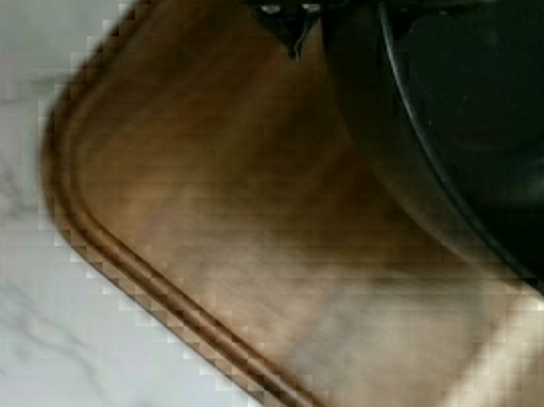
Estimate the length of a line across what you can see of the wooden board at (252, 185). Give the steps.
Real size ≈ 21.8 cm
Edge pixels: (94, 56), (472, 365)
Size in the image = √((472 − 94)² + (365 − 56)²) = 488 px
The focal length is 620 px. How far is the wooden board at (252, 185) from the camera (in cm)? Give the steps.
Distance from the camera = focal length × real size / size in the image = 620 × 21.8 / 488 = 27.7 cm
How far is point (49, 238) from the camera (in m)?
0.286
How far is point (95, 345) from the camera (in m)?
0.283
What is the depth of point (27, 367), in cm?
28.1
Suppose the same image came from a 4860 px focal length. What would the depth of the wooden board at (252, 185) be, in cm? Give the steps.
Distance from the camera = focal length × real size / size in the image = 4860 × 21.8 / 488 = 217.1 cm
